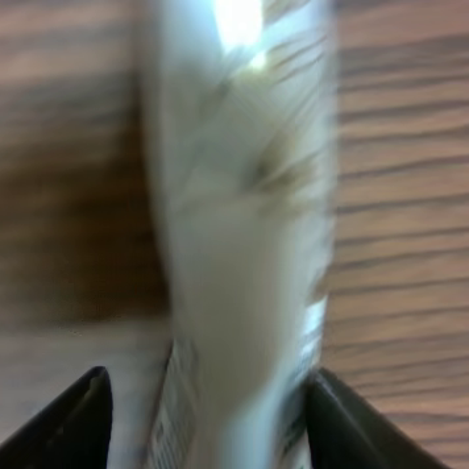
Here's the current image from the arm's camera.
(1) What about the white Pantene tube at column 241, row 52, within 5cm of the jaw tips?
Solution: Nope
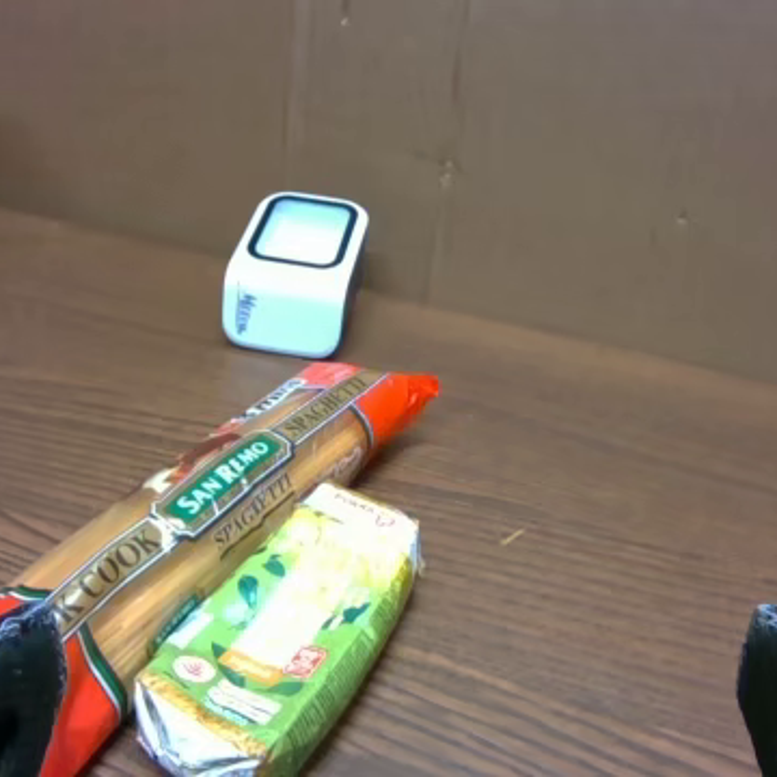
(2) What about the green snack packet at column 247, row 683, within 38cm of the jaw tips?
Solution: Yep
